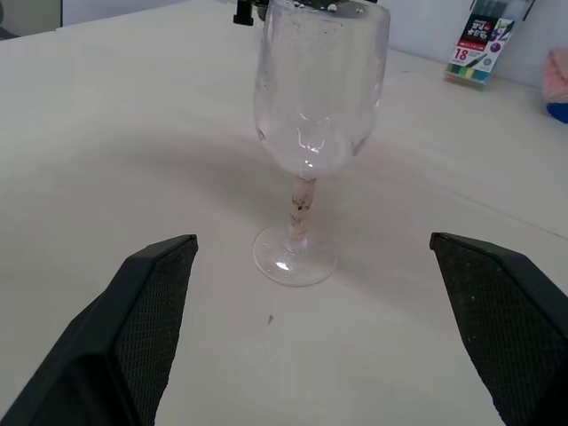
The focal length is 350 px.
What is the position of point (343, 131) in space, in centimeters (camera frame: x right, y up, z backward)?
(3.5, 4.5, -19.4)

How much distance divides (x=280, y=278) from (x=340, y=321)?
5.2cm

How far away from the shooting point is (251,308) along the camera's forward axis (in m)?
0.233

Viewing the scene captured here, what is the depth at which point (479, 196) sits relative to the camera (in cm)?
34.8

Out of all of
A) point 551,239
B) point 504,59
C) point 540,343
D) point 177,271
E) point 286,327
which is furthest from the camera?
point 504,59

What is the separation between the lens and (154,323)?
0.232 feet

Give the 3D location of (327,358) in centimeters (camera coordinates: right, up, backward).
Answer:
(2.8, -8.8, -20.9)

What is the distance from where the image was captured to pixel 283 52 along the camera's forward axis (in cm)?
16.9

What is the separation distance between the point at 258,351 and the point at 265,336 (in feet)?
0.034

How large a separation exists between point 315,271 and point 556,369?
20.1 cm

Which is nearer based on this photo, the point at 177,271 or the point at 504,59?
the point at 177,271

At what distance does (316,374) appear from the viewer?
0.661ft

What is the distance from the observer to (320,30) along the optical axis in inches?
6.21

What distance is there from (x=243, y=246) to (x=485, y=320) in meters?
0.211

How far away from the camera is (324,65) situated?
168 millimetres

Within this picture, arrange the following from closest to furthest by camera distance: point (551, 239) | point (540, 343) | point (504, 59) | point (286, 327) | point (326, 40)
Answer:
point (540, 343) → point (326, 40) → point (286, 327) → point (551, 239) → point (504, 59)

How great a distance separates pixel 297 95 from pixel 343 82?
2.4cm

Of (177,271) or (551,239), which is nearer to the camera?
(177,271)

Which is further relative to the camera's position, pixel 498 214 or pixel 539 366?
pixel 498 214

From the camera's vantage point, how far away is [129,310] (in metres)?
0.063

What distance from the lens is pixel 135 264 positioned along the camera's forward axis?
7.5cm

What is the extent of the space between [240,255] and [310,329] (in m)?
0.078

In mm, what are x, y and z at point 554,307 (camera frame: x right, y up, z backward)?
(49, -17, -62)
